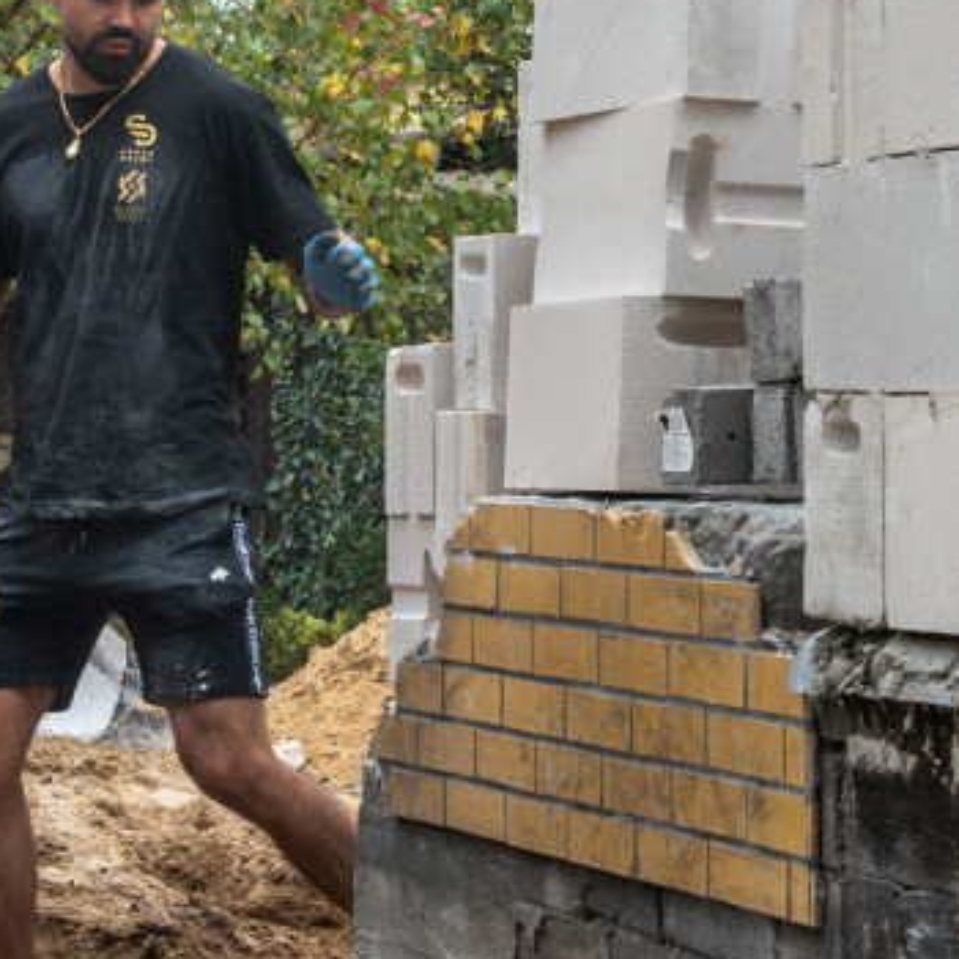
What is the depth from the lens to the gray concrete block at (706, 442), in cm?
419.5
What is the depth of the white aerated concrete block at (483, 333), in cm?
530.9
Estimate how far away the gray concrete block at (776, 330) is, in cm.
406.2
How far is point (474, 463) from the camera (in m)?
5.809
